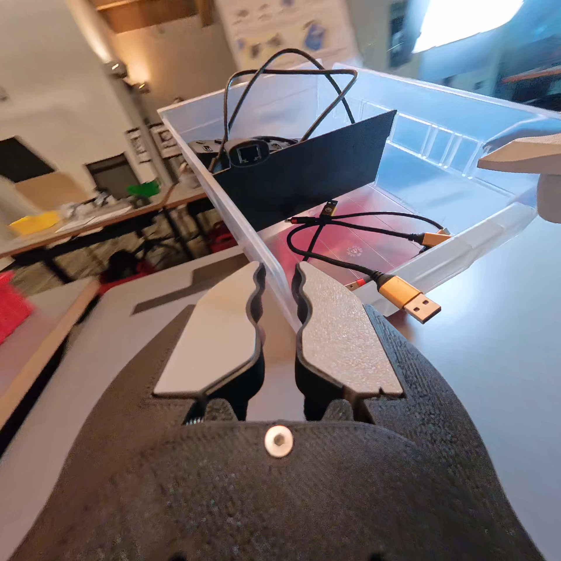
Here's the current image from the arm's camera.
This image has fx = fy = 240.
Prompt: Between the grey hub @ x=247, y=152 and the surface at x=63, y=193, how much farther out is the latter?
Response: approx. 141 centimetres

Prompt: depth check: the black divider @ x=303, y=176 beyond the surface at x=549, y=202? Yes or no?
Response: yes

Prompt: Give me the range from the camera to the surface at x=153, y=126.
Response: approx. 221 centimetres

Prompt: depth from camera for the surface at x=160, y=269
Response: approx. 251 centimetres

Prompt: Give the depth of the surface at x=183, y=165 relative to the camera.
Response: approx. 191 centimetres

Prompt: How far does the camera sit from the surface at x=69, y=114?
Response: approx. 343 centimetres

